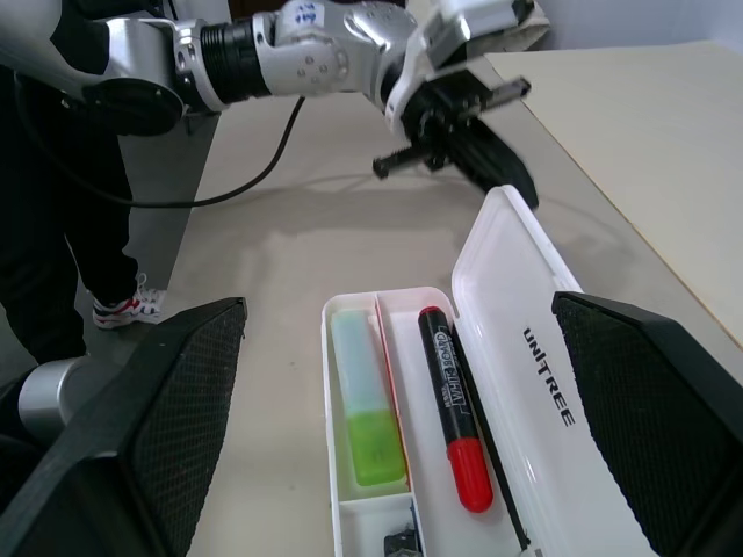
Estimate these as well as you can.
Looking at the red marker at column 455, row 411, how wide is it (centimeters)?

Around 1.7 centimeters across.

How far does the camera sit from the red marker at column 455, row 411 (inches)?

Somewhere near 9.9 inches.

